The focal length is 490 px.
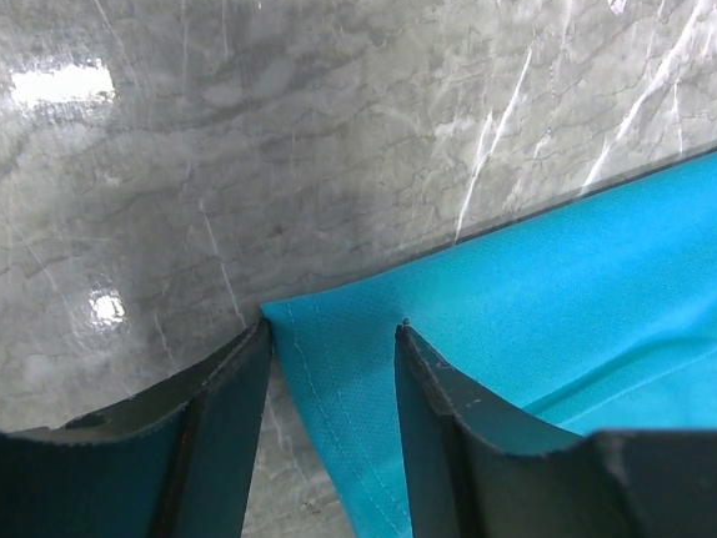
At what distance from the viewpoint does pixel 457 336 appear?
0.174 m

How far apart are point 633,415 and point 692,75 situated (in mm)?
144

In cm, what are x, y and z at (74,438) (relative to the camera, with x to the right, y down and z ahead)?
(-3.4, 2.0, 5.7)

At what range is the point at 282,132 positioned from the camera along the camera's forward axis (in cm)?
13.5

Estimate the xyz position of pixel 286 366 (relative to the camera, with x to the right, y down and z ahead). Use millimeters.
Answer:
(-23, 32, 158)

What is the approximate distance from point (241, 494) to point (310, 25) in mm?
119

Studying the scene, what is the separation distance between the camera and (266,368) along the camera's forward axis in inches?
5.63

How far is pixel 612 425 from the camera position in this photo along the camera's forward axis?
0.720ft

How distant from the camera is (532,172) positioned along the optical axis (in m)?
0.166

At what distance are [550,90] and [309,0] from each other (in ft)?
0.268

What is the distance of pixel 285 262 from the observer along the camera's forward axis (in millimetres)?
148

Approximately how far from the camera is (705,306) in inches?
8.32

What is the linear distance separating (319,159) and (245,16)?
4.1cm

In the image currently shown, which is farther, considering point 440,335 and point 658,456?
point 440,335

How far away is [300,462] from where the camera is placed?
0.174m

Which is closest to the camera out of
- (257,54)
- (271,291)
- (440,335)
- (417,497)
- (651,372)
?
(417,497)

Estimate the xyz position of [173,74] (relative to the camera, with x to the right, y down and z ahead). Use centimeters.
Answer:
(-4.7, -4.9, 12.2)

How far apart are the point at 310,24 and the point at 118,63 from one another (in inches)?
1.94

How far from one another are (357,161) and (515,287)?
7.5 centimetres

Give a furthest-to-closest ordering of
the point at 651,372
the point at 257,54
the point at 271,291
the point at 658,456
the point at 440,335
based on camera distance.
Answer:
the point at 651,372 > the point at 440,335 > the point at 271,291 > the point at 257,54 > the point at 658,456

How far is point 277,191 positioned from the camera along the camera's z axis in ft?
0.459

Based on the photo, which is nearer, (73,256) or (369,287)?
(73,256)
